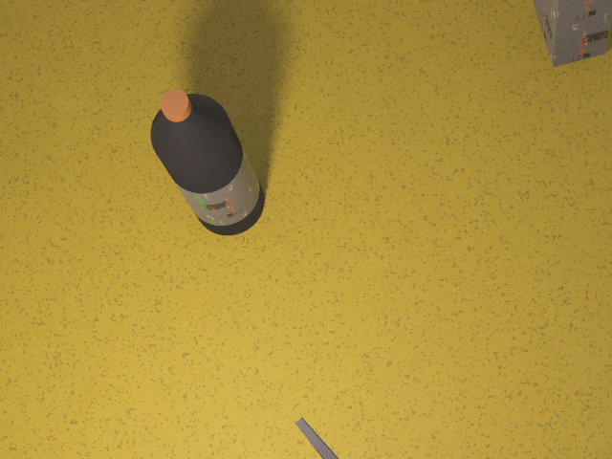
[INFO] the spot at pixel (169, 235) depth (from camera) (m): 1.73
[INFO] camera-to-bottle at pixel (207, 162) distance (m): 1.49
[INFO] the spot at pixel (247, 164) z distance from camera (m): 1.60
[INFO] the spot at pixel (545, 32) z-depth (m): 1.72
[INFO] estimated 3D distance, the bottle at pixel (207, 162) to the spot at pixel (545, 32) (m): 0.49
